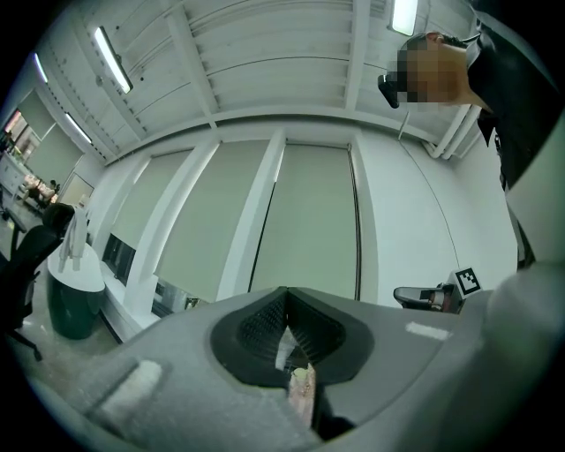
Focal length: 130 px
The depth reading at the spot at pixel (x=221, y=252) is 86cm.
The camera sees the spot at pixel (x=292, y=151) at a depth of 128cm.
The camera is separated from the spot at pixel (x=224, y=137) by 139cm.
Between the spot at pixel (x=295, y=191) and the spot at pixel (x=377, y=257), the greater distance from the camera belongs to the spot at pixel (x=295, y=191).
